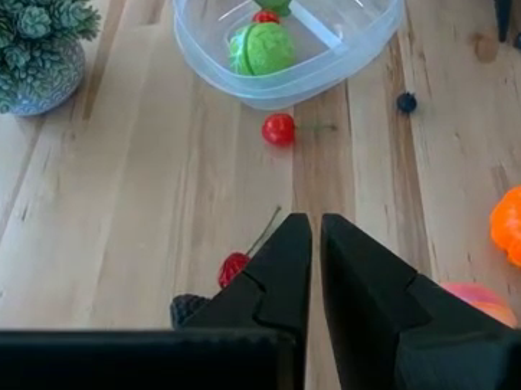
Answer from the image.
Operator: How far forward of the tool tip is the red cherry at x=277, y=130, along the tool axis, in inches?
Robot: Close to 9.2 in.
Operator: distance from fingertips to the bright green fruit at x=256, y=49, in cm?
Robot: About 26.8 cm straight-line.
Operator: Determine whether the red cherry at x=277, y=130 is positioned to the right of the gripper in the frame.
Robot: No
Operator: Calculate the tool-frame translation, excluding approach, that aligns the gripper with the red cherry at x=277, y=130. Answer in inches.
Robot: Move 0.5 in left and 1.7 in down.
